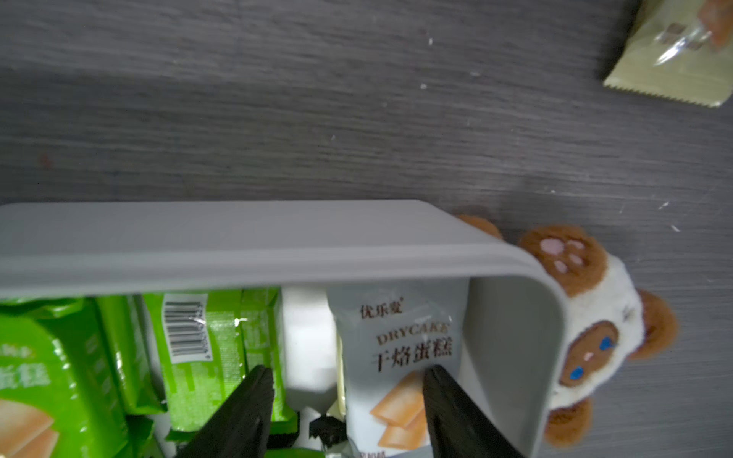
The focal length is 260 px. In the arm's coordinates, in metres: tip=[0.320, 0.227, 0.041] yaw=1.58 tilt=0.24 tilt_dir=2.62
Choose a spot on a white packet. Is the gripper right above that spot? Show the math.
White packet: at (400, 349)
Going straight down, the gripper lands at: (358, 376)
Error right in the picture ≈ 0.014 m
Error up in the picture ≈ 0.015 m
Picture right, in the arm's axes = (cos(yaw), sin(yaw)) = (cos(1.58), sin(1.58)) = (-0.009, 1.000)
Picture up, in the arm's axes = (-sin(yaw), cos(yaw)) = (-1.000, -0.009)
Move = error right × picture right + error up × picture up = 0.014 × (-0.009, 1.000) + 0.015 × (-1.000, -0.009) = (-0.015, 0.014) m
New position = tip + move = (0.320, 0.227) + (-0.015, 0.014) = (0.305, 0.241) m
Distance to move = √((-0.015)² + 0.014²) = 0.021 m
Lined up (within 0.02 m)? 0.021 ≥ 0.02, so no
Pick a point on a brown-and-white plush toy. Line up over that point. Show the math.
Brown-and-white plush toy: at (595, 316)
Going straight down, the gripper lands at: (358, 376)
Error right in the picture ≈ 0.090 m
Error up in the picture ≈ 0.019 m
Picture right, in the arm's axes = (cos(yaw), sin(yaw)) = (cos(1.58), sin(1.58)) = (-0.009, 1.000)
Picture up, in the arm's axes = (-sin(yaw), cos(yaw)) = (-1.000, -0.009)
Move = error right × picture right + error up × picture up = 0.090 × (-0.009, 1.000) + 0.019 × (-1.000, -0.009) = (-0.020, 0.090) m
New position = tip + move = (0.320, 0.227) + (-0.020, 0.090) = (0.300, 0.317) m
Distance to move = √((-0.020)² + 0.090²) = 0.092 m
Lined up already (within 0.02 m)? 0.092 ≥ 0.02, so no
